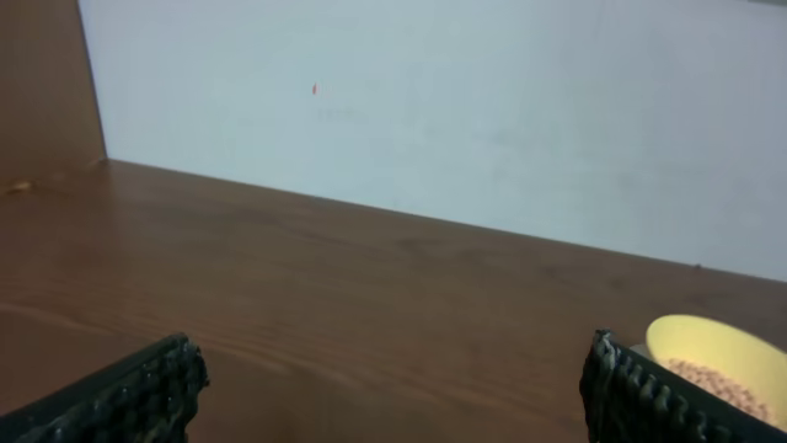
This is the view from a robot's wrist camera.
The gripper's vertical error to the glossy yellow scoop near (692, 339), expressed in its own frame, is 6.3 inches down.
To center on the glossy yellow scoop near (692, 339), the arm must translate right.
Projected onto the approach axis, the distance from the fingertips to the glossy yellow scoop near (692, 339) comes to 7.2 inches.
